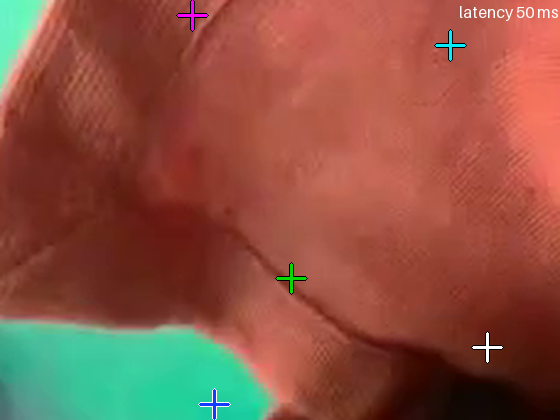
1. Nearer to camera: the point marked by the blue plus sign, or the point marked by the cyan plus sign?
The point marked by the cyan plus sign.
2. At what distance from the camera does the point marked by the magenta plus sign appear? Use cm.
9.9 cm.
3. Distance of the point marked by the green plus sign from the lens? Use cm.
10.9 cm.
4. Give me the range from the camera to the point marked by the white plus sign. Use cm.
9.8 cm.
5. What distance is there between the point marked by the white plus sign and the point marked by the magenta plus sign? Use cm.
5.3 cm.
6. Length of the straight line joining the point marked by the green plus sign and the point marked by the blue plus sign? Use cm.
12.9 cm.
